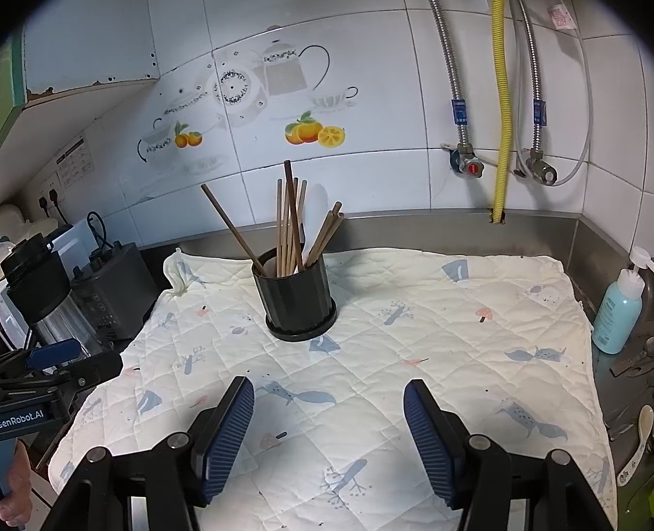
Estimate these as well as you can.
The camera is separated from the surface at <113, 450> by 27.5 centimetres.
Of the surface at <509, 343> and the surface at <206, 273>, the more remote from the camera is the surface at <206, 273>.
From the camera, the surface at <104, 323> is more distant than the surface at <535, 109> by 15.1 centimetres.
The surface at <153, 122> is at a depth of 48.1 centimetres.
